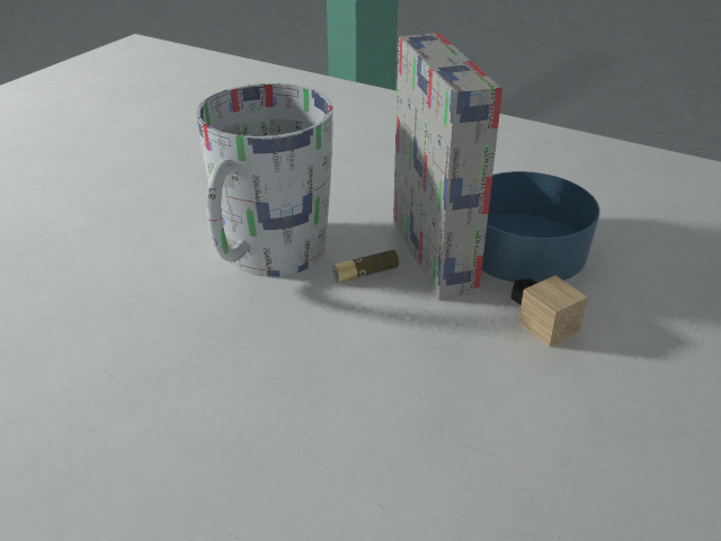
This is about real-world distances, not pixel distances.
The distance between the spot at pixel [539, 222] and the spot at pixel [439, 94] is 19.3cm.
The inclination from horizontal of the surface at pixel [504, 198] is 87°.
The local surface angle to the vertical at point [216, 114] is 2°.
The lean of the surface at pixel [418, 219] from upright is 0°.
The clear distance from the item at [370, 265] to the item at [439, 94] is 1.6cm.
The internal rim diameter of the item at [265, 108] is 9.2cm.
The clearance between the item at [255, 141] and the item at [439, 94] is 5.4cm.
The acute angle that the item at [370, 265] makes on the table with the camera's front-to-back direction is 66°.
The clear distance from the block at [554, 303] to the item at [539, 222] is 2.8cm.
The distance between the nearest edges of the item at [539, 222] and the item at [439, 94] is 0.8cm.
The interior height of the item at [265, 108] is 11.3cm.
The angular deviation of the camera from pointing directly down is 55°.
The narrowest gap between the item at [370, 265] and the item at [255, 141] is 2.0cm.
